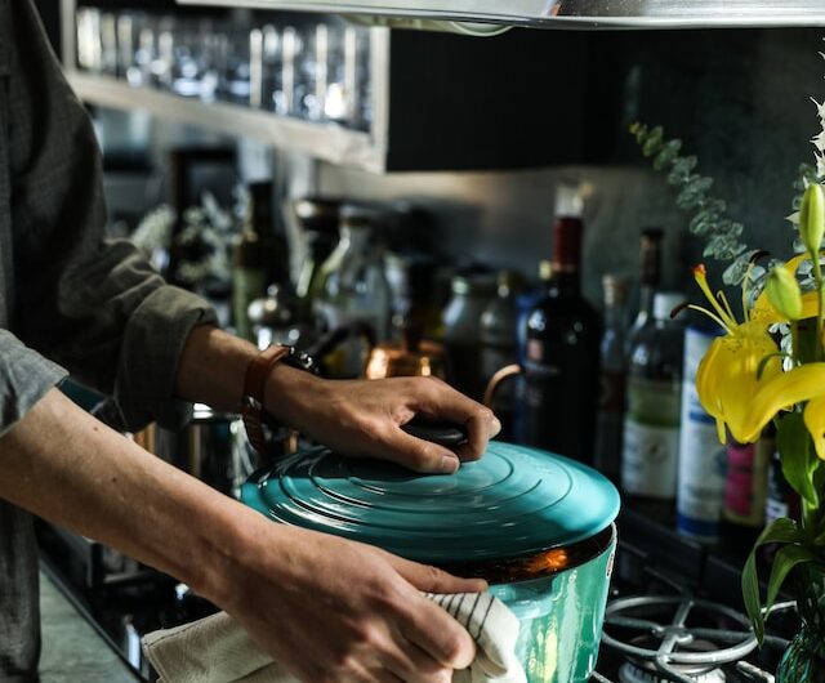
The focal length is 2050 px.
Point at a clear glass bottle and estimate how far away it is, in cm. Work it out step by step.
Position in the image: (655, 410)
Opposite edges: (650, 510), (665, 291)
Apparent size = sqrt((665 - 650)**2 + (510 - 291)**2) = 220 px
True size ~ 21.4 cm
Distance from the camera = focal length * true size / apparent size = 2050 * 21.4 / 220 = 199.4 cm
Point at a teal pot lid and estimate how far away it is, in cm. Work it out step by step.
Position in the image: (440, 503)
Opposite edges: (241, 495), (618, 508)
Apparent size = sqrt((618 - 241)**2 + (508 - 495)**2) = 377 px
True size ~ 27.2 cm
Distance from the camera = focal length * true size / apparent size = 2050 * 27.2 / 377 = 147.9 cm
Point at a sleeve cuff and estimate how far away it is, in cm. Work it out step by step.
Position in the image: (157, 357)
Opposite edges: (137, 429), (175, 288)
Apparent size = sqrt((175 - 137)**2 + (429 - 288)**2) = 146 px
True size ~ 12.3 cm
Distance from the camera = focal length * true size / apparent size = 2050 * 12.3 / 146 = 172.7 cm
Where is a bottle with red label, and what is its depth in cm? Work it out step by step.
Position in the image: (562, 353)
Opposite edges: (562, 454), (565, 211)
Apparent size = sqrt((565 - 562)**2 + (454 - 211)**2) = 243 px
True size ~ 23.9 cm
Distance from the camera = focal length * true size / apparent size = 2050 * 23.9 / 243 = 201.6 cm
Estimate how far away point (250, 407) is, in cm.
165.7
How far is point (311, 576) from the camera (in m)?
1.373
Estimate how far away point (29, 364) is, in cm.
143.5
